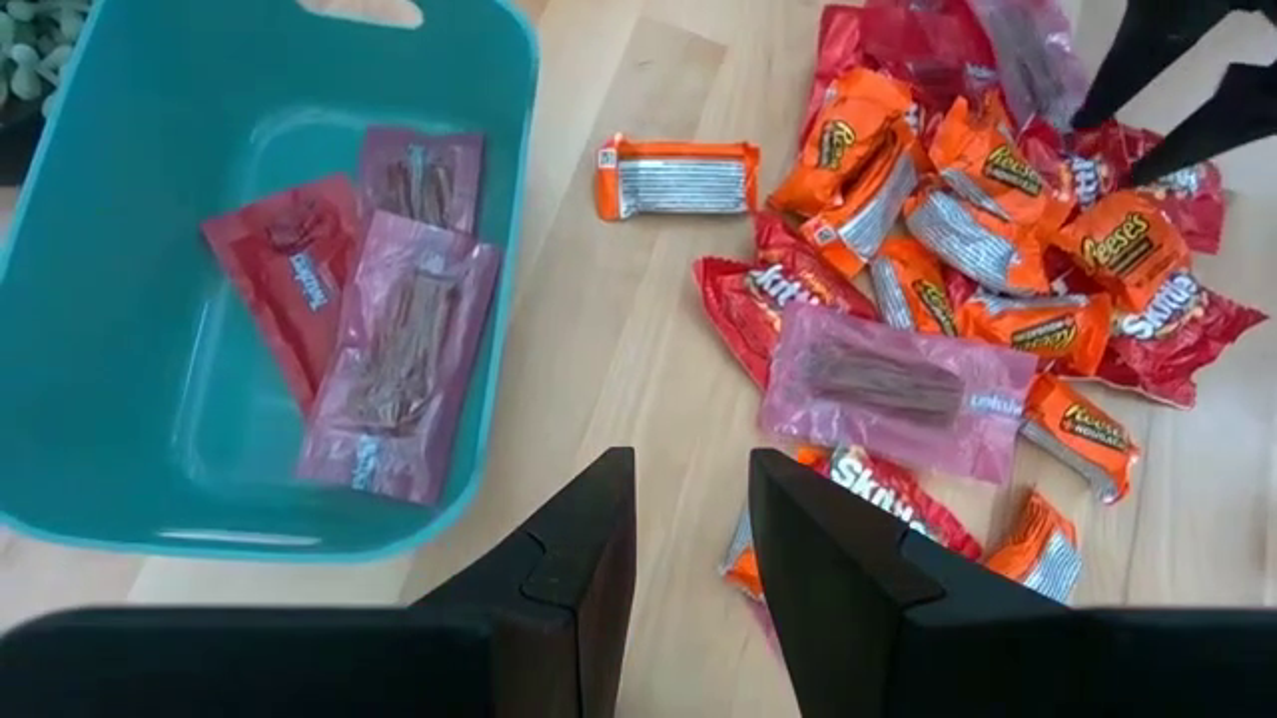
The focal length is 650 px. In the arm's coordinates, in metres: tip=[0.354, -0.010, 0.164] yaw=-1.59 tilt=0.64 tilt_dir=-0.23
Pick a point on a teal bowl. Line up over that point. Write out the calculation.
Teal bowl: pixel (228, 96)
Spot straight below the gripper: (607, 521)
Gap right in the image ≈ -0.163 m
Gap up in the image ≈ 0.167 m
Image right, in the arm's axes = (cos(yaw), sin(yaw)) = (cos(-1.59), sin(-1.59)) = (-0.019, -1.000)
Image up, in the arm's axes = (-sin(yaw), cos(yaw)) = (1.000, -0.019)
Move = gap right × image right + gap up × image up = -0.163 × (-0.019, -1.000) + 0.167 × (1.000, -0.019) = (0.170, 0.160) m
New position = tip + move = (0.354, -0.010) + (0.170, 0.160) = (0.524, 0.150) m
Distance to move = √(0.170² + 0.160²) = 0.233 m
Lined up before moving (within 0.02 m)? 0.233 ≥ 0.02, so no
